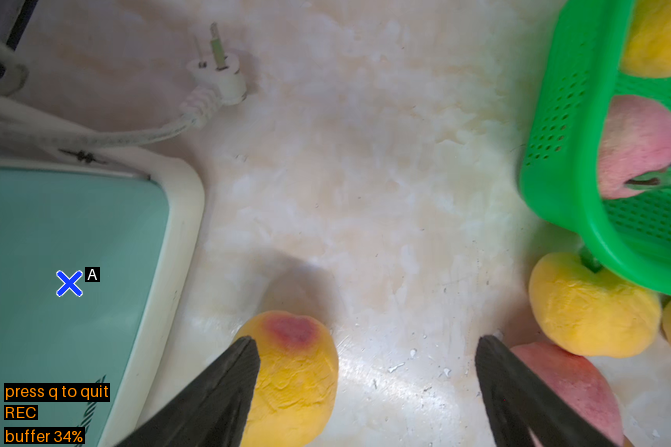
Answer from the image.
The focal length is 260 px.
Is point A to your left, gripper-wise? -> yes
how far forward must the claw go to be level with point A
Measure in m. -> 0.030
